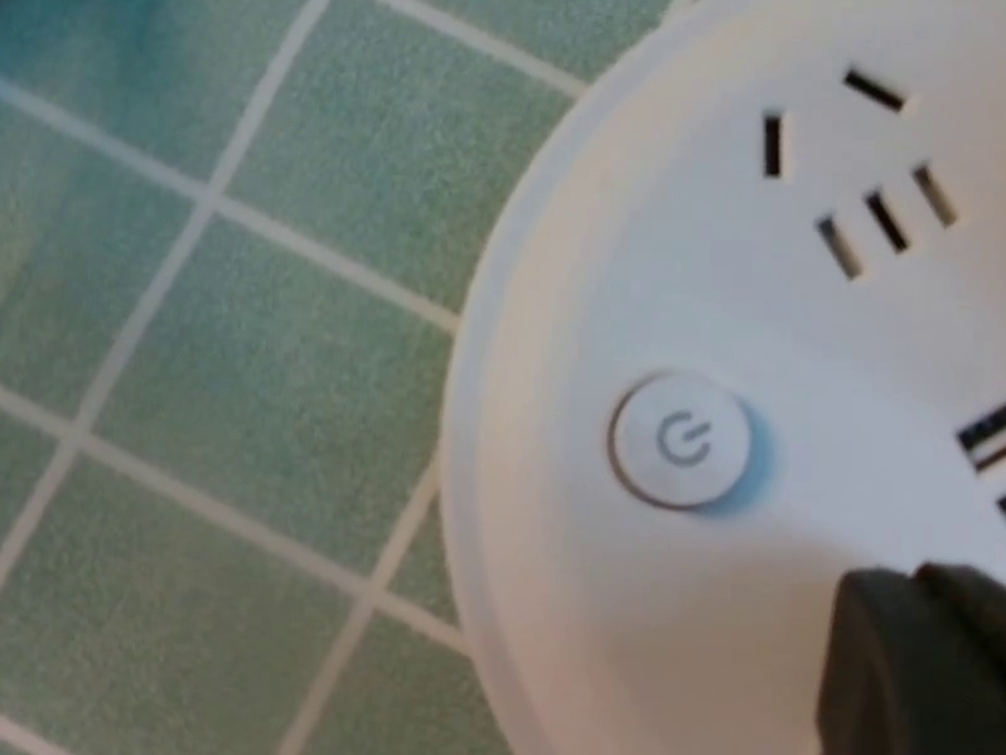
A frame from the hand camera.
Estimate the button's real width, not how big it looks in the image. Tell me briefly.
Somewhere near 0.6 inches.
